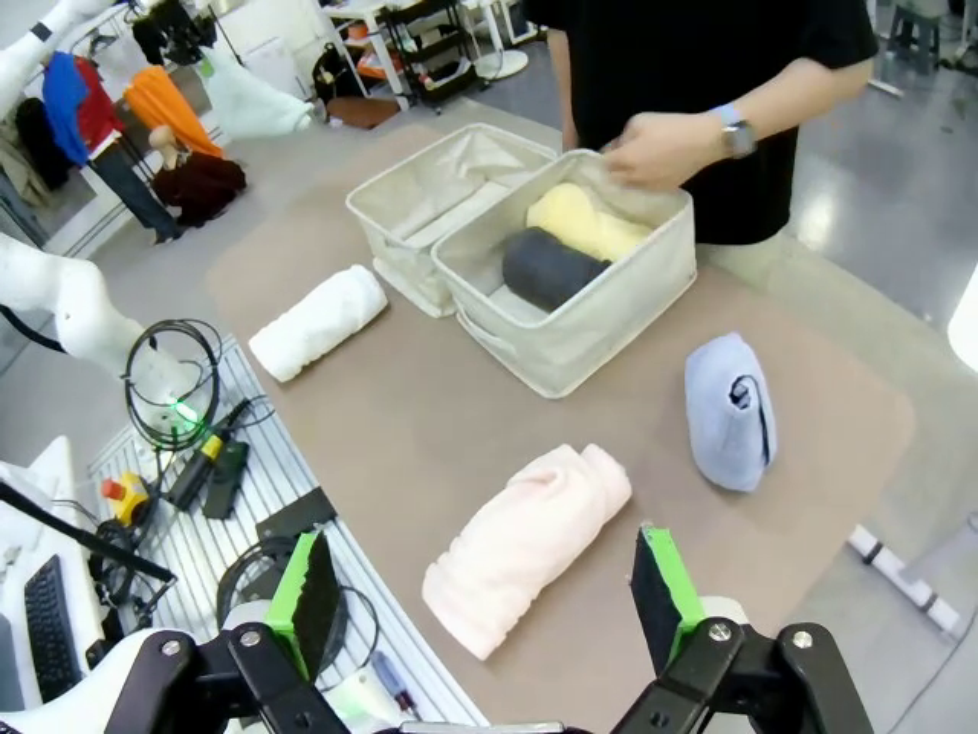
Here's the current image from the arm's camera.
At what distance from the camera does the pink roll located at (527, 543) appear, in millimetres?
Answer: Roughly 501 mm.
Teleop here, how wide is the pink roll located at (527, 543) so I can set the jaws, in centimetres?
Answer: Roughly 10.0 cm.
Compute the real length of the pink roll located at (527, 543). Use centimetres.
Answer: Roughly 23.4 cm.
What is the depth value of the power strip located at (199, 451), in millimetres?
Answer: Roughly 940 mm.
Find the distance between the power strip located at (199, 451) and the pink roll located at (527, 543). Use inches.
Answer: Roughly 28.7 in.
